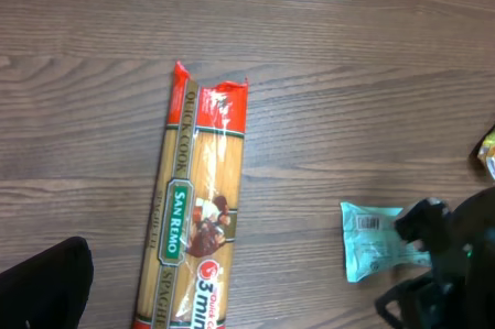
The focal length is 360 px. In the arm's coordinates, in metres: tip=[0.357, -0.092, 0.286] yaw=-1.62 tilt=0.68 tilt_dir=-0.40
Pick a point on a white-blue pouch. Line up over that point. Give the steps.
White-blue pouch: pixel (378, 251)
Where the gripper would land: (198, 213)
Offset right in the picture ~ 0.212 m
Offset up in the picture ~ -0.046 m
Picture right, in the arm's axes = (cos(yaw), sin(yaw)) = (cos(-1.62), sin(-1.62)) = (-0.049, -0.999)
Picture up, in the arm's axes = (-sin(yaw), cos(yaw)) = (0.999, -0.049)
Move = offset right * picture right + offset up * picture up = 0.212 * (-0.049, -0.999) + (-0.046) * (0.999, -0.049) = (-0.056, -0.210) m
Target = tip + move = (0.357, -0.092) + (-0.056, -0.210) = (0.301, -0.302) m
Distance to move = sqrt((-0.056)**2 + (-0.210)**2) = 0.217 m
Lined up before moving (within 0.02 m)? 0.217 >= 0.02, so no
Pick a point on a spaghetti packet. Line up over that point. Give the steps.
Spaghetti packet: pixel (185, 277)
Where the gripper would land: (198, 213)
Offset right in the picture ~ -0.009 m
Offset up in the picture ~ -0.058 m
Picture right, in the arm's axes = (cos(yaw), sin(yaw)) = (cos(-1.62), sin(-1.62)) = (-0.049, -0.999)
Picture up, in the arm's axes = (-sin(yaw), cos(yaw)) = (0.999, -0.049)
Move = offset right * picture right + offset up * picture up = -0.009 * (-0.049, -0.999) + (-0.058) * (0.999, -0.049) = (-0.058, 0.012) m
Target = tip + move = (0.357, -0.092) + (-0.058, 0.012) = (0.299, -0.080) m
Distance to move = sqrt((-0.058)**2 + 0.012**2) = 0.059 m
Lined up before moving (within 0.02 m)? 0.059 >= 0.02, so no
